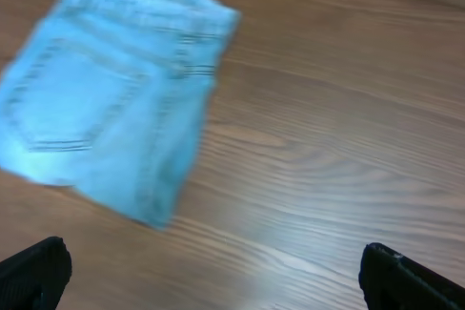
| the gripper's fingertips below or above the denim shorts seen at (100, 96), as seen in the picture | below |
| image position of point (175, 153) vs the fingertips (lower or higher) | higher |
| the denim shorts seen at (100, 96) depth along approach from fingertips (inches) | 10.4 |
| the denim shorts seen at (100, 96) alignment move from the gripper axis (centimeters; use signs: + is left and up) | [12.9, -3.2] |
